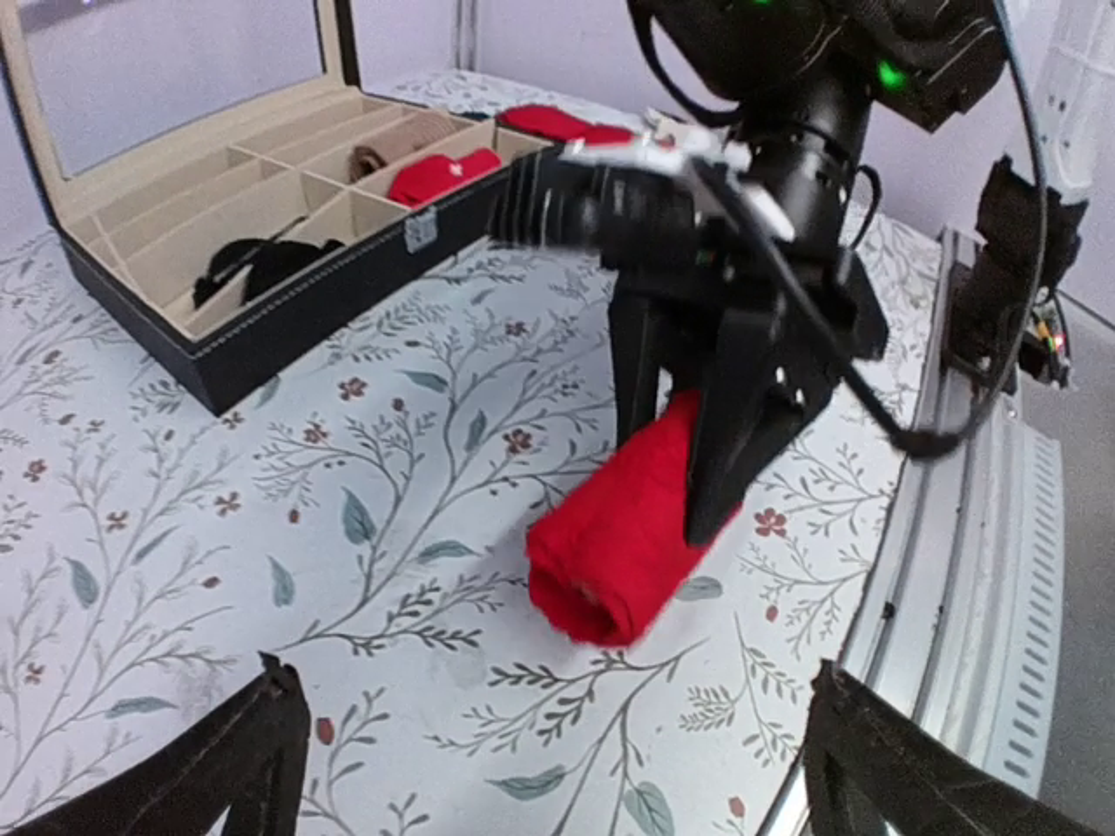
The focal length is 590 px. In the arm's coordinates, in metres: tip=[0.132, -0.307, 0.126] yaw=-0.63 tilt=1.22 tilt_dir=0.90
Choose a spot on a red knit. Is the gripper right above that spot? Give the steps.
Red knit: at (610, 556)
Spot straight below the gripper: (514, 793)
Gap right in the image ≈ 0.023 m
Gap up in the image ≈ 0.059 m
Image right, in the arm's axes = (cos(yaw), sin(yaw)) = (cos(-0.63), sin(-0.63)) = (0.808, -0.589)
Image up, in the arm's axes = (-sin(yaw), cos(yaw)) = (0.589, 0.808)
Move = gap right × image right + gap up × image up = 0.023 × (0.808, -0.589) + 0.059 × (0.589, 0.808) = (0.053, 0.034) m
Goal = tip + move = (0.132, -0.307) + (0.053, 0.034) = (0.185, -0.273) m
Distance to move = √(0.053² + 0.034²) = 0.063 m
Lined up (within 0.02 m)? 0.063 ≥ 0.02, so no
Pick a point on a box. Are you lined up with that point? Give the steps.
Box: at (141, 222)
Spot straight below the gripper: (514, 793)
Gap right in the image ≈ -0.289 m
Gap up in the image ≈ 0.309 m
Image right, in the arm's axes = (cos(yaw), sin(yaw)) = (cos(-0.63), sin(-0.63)) = (0.808, -0.589)
Image up, in the arm's axes = (-sin(yaw), cos(yaw)) = (0.589, 0.808)
Move = gap right × image right + gap up × image up = -0.289 × (0.808, -0.589) + 0.309 × (0.589, 0.808) = (-0.052, 0.420) m
Goal = tip + move = (0.132, -0.307) + (-0.052, 0.420) = (0.080, 0.113) m
Distance to move = √((-0.052)² + 0.420²) = 0.423 m
Lined up (within 0.02 m)? 0.423 ≥ 0.02, so no
